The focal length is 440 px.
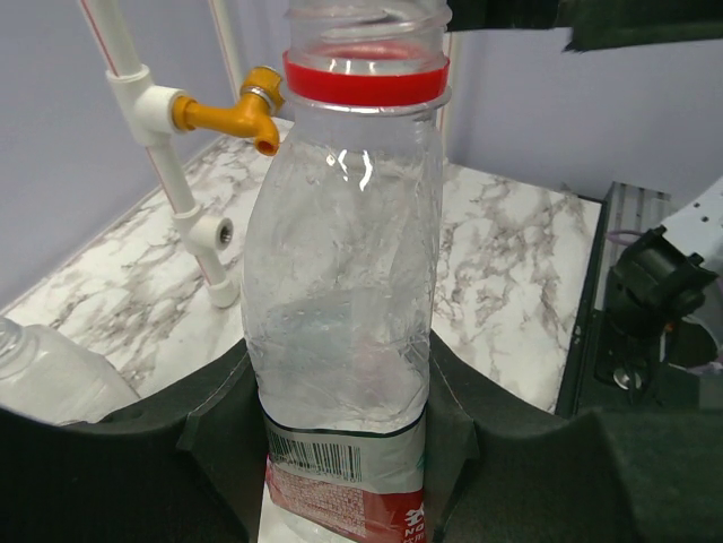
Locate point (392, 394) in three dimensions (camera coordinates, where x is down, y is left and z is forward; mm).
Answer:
(25, -6, 96)

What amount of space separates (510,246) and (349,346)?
0.635 metres

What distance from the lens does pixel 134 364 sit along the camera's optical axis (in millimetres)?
553

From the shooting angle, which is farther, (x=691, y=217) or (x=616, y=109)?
(x=616, y=109)

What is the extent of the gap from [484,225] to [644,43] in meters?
0.611

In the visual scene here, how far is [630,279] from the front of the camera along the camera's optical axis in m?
0.498

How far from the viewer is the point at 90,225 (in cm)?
70.5

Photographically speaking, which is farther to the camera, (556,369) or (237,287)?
(237,287)

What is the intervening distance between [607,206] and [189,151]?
0.763 metres

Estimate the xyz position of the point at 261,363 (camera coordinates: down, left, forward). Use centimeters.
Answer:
(2.0, 2.4, 10.1)

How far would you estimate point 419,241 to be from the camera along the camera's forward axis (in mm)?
93

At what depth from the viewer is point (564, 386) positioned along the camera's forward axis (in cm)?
52.5

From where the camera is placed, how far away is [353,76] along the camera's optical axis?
0.241 ft

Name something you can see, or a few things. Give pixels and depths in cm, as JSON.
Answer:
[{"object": "red-label bottle", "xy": [345, 261], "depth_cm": 8.9}]

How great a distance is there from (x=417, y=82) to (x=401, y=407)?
0.215ft

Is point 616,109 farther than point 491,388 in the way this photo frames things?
Yes

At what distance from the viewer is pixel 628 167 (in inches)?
29.28

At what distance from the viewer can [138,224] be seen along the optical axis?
726 mm
